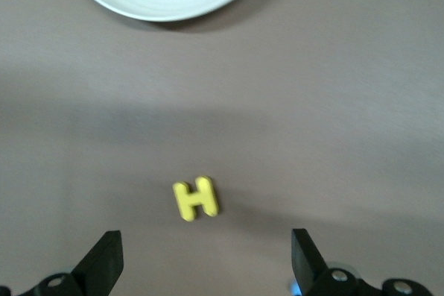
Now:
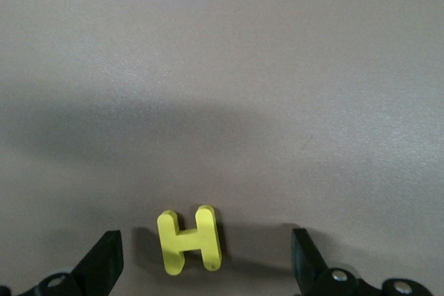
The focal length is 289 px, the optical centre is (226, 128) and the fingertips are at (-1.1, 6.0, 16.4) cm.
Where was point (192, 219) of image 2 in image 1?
[197, 185]
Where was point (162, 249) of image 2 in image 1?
[179, 205]
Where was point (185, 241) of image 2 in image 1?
[193, 200]
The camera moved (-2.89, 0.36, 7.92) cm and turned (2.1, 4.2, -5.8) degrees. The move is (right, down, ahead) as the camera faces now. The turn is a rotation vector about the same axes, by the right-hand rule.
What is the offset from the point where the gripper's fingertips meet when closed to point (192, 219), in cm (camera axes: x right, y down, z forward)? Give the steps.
Same point in image 1: (197, 185)
Lens distortion: small
Corrected for the turn = (197, 185) rotated by (-2.1, -4.2, 5.8) degrees = (169, 192)
Shift in y = 192 − 219 = -27 px
Pixels from centre = 192 − 128 = 64 px
Depth = (focal length × move down − pixels from centre × move ahead) ÷ shift = (289 × 0.36 − 64 × 7.92) ÷ (-27) = (104.04 − 506.88) ÷ (-27) = -402.84 ÷ (-27) = 14.9 cm
Right of the camera = (x − centre x) × depth ÷ focal length = (192 − 226) × 14.9 ÷ 289 = -1.8 cm
Down from the camera = (y − centre y) × depth ÷ focal length = (219 − 128) × 14.9 ÷ 289 = 4.7 cm
From the fingertips = (right, down, depth) − fingertips = (-1.8, 4.7, 14.9) − (-1.1, 6.0, 16.4) = (-0.7, -1.3, -1.5) cm
Between the fingers? maybe
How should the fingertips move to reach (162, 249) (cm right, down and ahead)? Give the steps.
Same point in image 1: (179, 205)
Lens distortion: small
Corrected for the turn = (179, 205) rotated by (-2.1, -4.2, 5.8) degrees = (148, 211)
Shift in y = 211 − 249 = -38 px
Pixels from centre = 211 − 128 = 83 px
Depth = (focal length × move down − pixels from centre × move ahead) ÷ shift = (289 × 0.36 − 83 × 7.92) ÷ (-38) = (104.04 − 657.36) ÷ (-38) = -553.32 ÷ (-38) = 14.6 cm
Right of the camera = (x − centre x) × depth ÷ focal length = (162 − 226) × 14.6 ÷ 289 = -3.2 cm
Down from the camera = (y − centre y) × depth ÷ focal length = (249 − 128) × 14.6 ÷ 289 = 6.1 cm
From the fingertips = (right, down, depth) − fingertips = (-3.2, 6.1, 14.6) − (-1.1, 6.0, 16.4) = (-2.1, 0.1, -1.8) cm
Between the fingers? maybe
